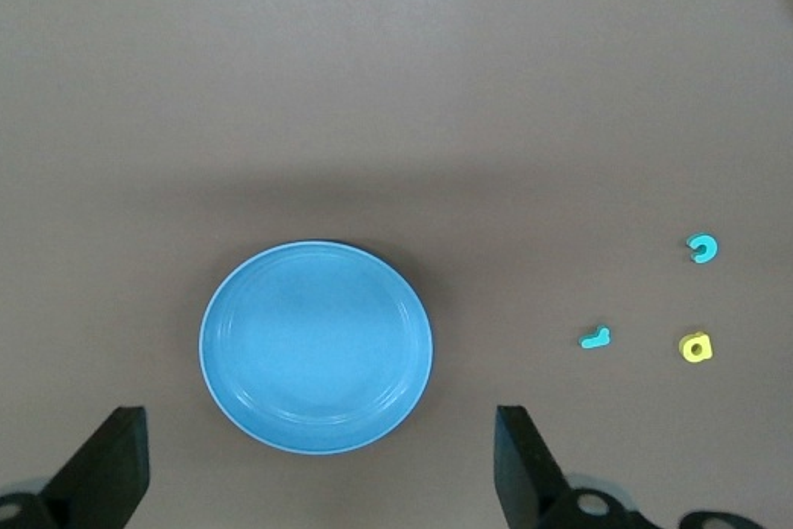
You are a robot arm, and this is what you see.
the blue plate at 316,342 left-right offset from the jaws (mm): 28 left
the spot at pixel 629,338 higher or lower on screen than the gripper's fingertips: higher
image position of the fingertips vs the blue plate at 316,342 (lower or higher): lower
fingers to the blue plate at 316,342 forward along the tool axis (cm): 35
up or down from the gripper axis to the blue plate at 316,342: down
